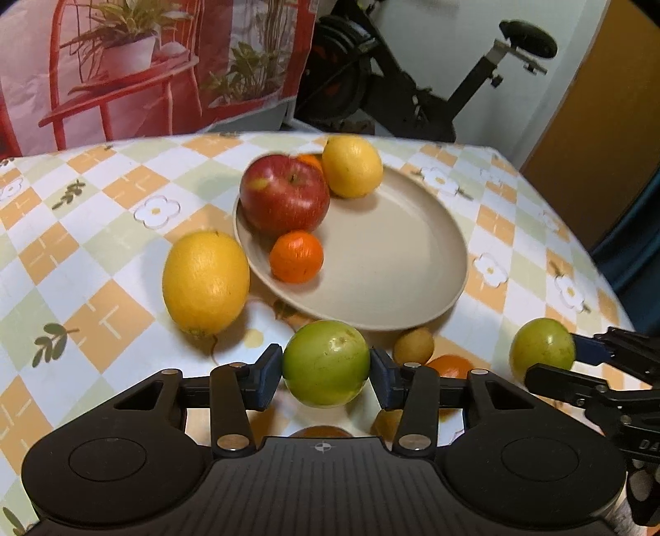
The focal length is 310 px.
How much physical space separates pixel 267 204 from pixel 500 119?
4.360 ft

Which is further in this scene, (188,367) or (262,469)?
(188,367)

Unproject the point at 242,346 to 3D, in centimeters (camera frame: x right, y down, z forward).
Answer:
(-5.2, 4.3, 18.9)

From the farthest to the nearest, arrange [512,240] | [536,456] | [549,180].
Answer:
[549,180] → [512,240] → [536,456]

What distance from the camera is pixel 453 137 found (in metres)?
1.038

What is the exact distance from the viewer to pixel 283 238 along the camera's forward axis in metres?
0.200

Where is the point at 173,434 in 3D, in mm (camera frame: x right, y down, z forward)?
(-36, 37, 60)

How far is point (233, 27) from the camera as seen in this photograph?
0.643 m

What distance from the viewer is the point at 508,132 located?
1.059 m

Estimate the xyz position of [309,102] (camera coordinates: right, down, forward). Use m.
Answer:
(-0.061, -0.771, 1.196)

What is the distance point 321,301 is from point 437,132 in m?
1.074

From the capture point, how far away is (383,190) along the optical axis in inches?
11.87

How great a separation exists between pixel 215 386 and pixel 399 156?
37.7 centimetres

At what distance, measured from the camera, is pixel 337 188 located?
26.9cm

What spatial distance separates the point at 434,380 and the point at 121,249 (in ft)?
0.784

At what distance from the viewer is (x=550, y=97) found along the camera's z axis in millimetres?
827

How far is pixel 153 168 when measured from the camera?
275 millimetres

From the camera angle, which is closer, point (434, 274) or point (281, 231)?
point (281, 231)

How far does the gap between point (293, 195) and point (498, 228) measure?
0.263 m

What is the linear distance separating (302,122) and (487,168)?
1.003 metres

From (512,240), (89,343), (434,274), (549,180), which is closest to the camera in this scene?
(89,343)

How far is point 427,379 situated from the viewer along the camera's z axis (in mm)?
93

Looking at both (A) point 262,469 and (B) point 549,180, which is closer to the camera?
(A) point 262,469
